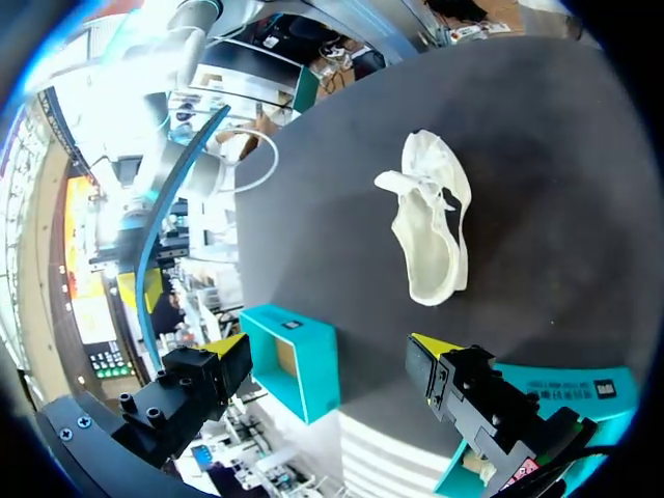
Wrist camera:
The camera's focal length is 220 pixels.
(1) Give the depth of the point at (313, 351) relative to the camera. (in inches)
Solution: 20.6
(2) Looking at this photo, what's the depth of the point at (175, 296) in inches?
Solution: 195.1
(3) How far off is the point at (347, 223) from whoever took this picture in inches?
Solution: 20.2
